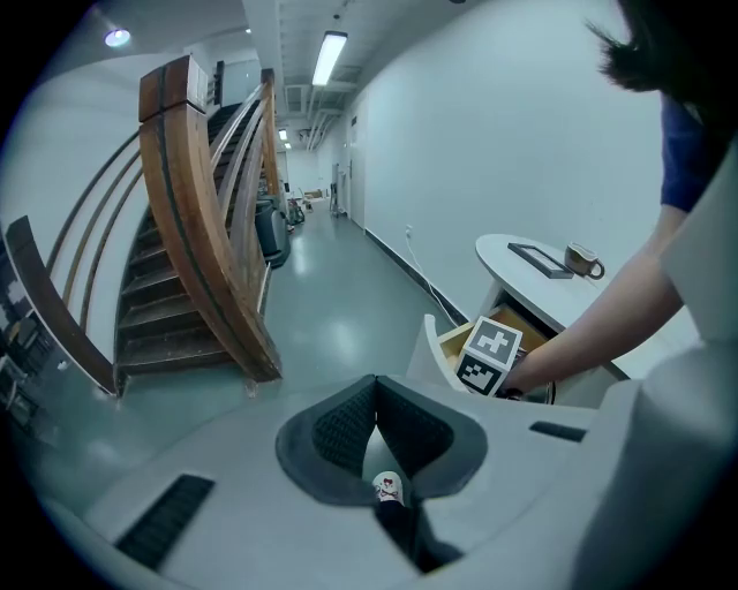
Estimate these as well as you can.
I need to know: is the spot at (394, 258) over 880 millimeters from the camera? Yes
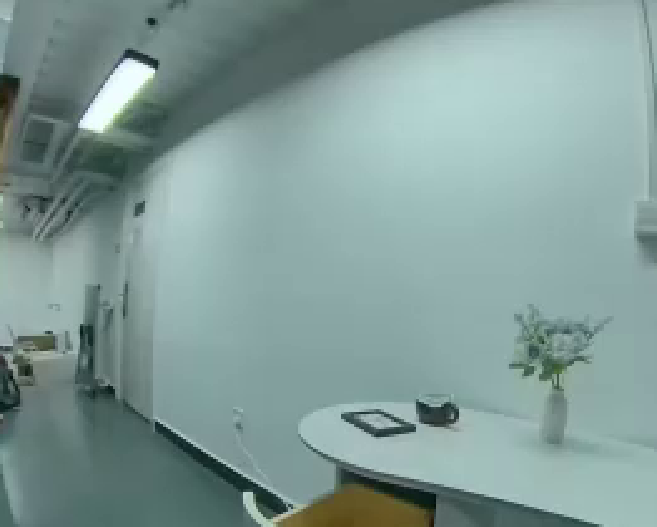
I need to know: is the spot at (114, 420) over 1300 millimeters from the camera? Yes
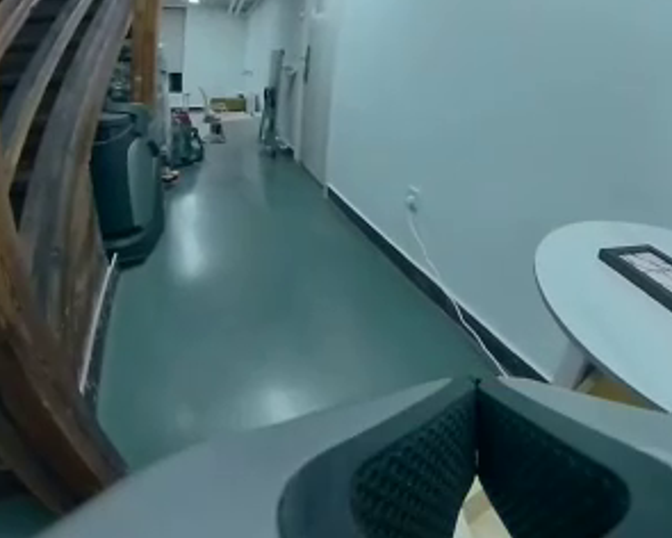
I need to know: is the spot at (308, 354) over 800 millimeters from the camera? Yes
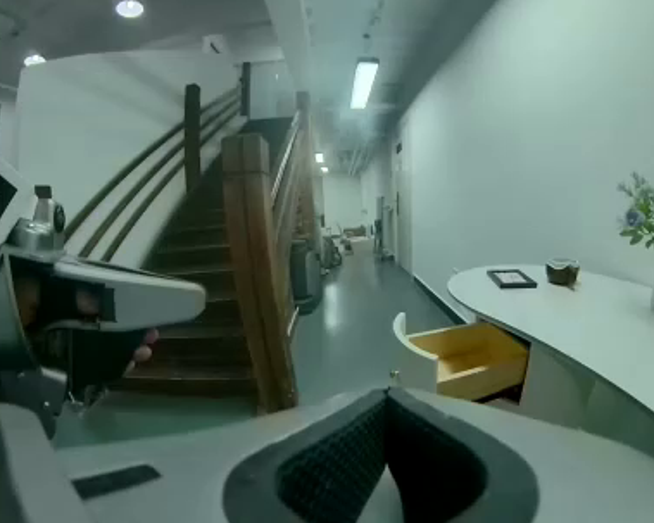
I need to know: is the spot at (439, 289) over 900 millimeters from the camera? Yes
